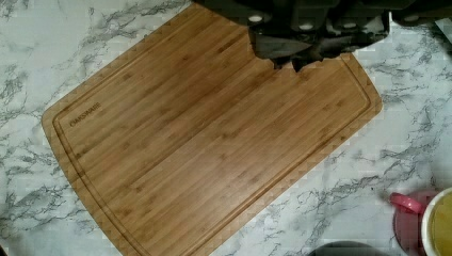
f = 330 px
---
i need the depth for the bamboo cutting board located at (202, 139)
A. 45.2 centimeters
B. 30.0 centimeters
A. 45.2 centimeters
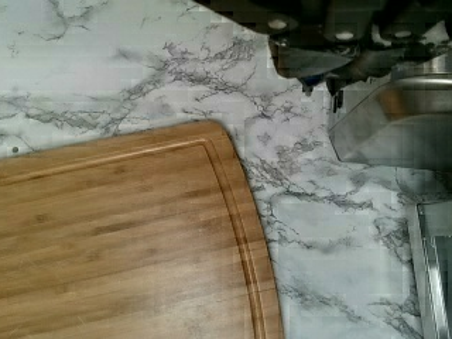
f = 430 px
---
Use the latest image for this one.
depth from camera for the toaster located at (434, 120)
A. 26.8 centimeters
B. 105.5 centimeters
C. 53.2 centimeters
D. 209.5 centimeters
A. 26.8 centimeters
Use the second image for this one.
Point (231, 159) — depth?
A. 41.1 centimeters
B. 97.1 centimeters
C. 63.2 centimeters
A. 41.1 centimeters
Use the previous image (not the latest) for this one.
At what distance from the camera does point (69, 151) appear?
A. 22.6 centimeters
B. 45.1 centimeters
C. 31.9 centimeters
B. 45.1 centimeters
